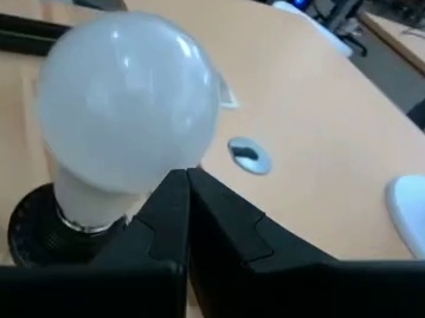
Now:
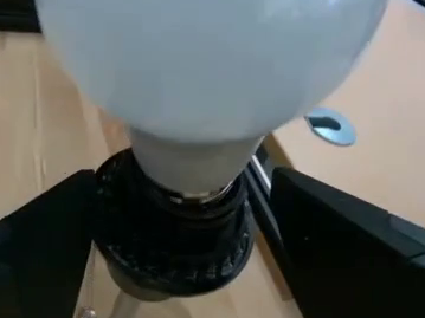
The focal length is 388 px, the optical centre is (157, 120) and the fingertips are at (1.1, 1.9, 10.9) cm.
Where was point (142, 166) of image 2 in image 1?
[58, 199]
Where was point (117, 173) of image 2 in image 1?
[38, 202]
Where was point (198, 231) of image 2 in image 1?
[83, 250]
